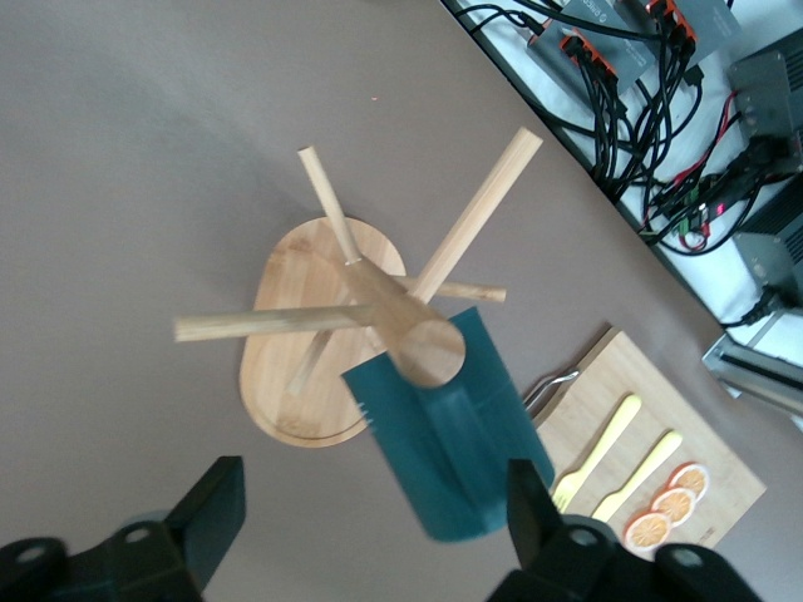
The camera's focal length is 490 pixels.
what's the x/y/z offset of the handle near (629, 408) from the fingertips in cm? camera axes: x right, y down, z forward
(25.2, 4.8, 35.9)
